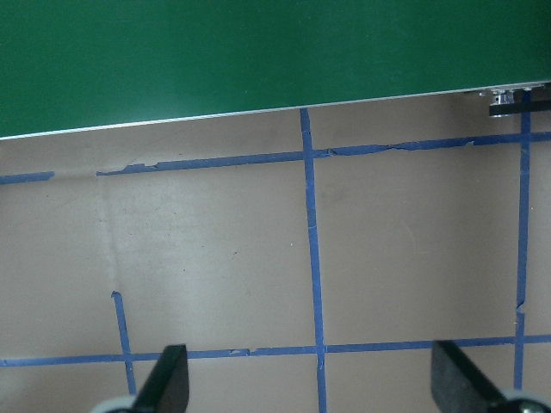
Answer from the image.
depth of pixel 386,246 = 46.8 cm
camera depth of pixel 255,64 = 37.0 cm
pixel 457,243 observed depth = 46.2 cm
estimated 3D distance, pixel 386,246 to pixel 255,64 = 25.1 cm
